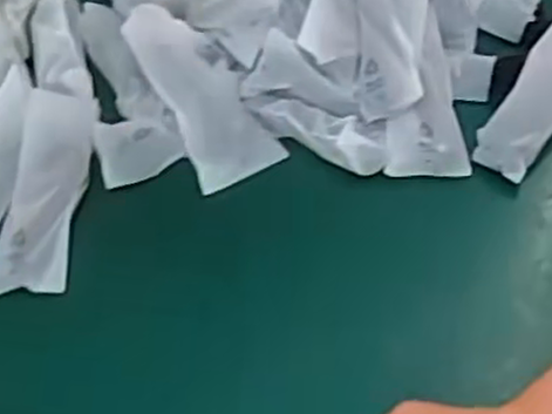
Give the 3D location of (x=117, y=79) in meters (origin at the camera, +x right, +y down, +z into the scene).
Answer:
(-0.127, -0.103, 0.704)

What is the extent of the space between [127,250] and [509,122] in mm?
289

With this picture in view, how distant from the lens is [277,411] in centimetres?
55.6

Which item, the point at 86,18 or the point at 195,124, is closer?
the point at 195,124

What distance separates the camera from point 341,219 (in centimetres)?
62.2

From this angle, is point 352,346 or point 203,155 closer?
point 352,346

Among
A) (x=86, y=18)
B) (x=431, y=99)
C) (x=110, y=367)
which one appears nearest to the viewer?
(x=110, y=367)

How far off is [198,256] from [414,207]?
15.7 cm

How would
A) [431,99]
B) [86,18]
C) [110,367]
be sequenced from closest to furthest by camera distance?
[110,367], [431,99], [86,18]

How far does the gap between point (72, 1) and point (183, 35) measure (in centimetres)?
13.5

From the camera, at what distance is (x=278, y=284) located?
60.0 centimetres

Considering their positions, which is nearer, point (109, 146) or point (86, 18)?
point (109, 146)

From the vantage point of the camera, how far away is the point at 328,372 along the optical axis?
567mm

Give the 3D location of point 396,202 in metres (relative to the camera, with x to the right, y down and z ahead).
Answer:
(0.087, -0.003, 0.624)

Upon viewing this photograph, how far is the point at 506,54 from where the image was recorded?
67.8cm

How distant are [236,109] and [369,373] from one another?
0.726 ft

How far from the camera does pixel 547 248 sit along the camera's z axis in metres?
0.594

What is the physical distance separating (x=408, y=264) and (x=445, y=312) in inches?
1.71

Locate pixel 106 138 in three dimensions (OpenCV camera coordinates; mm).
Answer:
(-128, -52, 666)

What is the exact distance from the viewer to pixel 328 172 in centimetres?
64.1

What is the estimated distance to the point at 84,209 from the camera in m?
0.632

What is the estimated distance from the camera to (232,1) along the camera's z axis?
675mm

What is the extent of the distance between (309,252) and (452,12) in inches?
9.49
